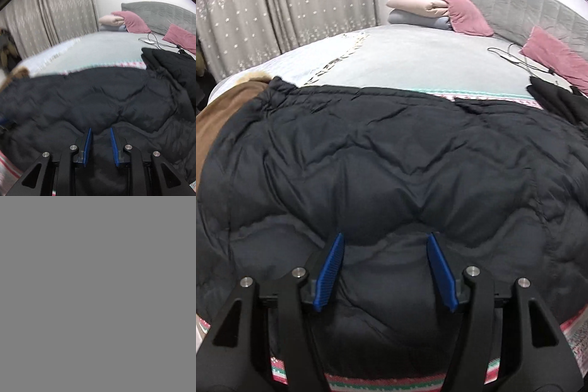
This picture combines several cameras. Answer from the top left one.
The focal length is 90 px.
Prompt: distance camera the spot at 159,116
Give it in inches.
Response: ~4.6 in

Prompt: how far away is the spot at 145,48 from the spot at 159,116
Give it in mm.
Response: ~362 mm

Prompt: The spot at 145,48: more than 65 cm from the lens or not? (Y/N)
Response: N

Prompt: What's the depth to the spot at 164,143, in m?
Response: ~0.094 m

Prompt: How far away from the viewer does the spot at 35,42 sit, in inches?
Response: ~57.7 in

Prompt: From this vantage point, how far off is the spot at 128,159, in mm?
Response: ~59 mm

